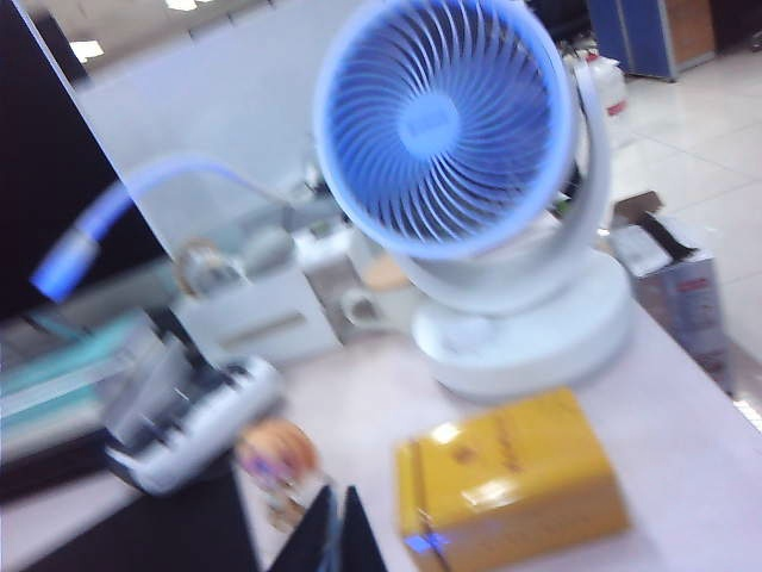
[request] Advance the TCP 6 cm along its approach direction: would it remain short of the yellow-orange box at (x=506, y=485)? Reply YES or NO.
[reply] YES
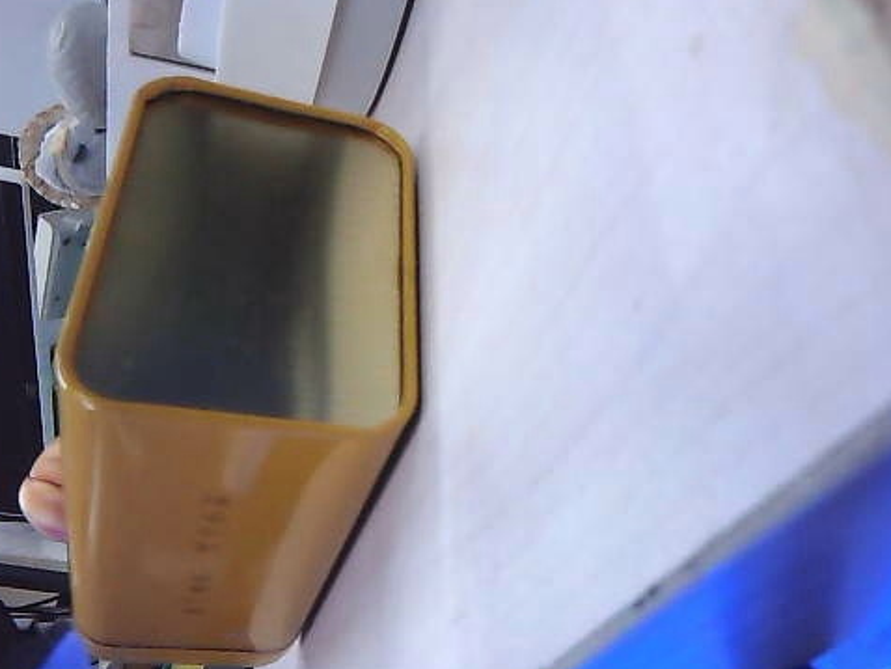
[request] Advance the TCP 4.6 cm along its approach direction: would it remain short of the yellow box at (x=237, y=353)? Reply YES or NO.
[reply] YES
